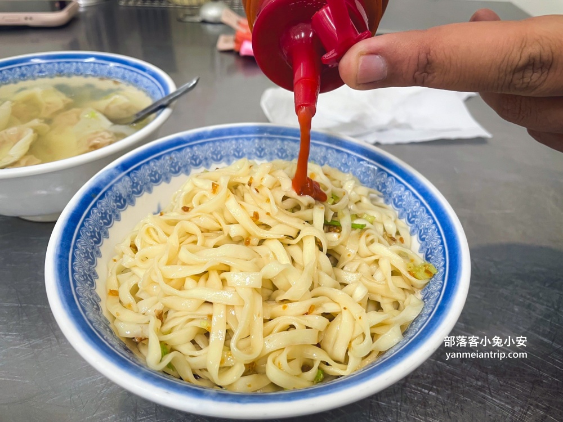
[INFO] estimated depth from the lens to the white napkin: 367 mm.
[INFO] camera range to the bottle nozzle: 185 mm.
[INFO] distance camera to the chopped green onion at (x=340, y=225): 228 mm.
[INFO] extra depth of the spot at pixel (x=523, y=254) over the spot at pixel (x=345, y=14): 109 mm.
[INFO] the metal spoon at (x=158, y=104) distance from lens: 271 mm.
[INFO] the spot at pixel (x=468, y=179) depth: 336 mm.
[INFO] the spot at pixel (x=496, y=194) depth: 324 mm.
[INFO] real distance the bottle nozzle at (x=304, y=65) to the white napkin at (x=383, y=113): 195 mm.
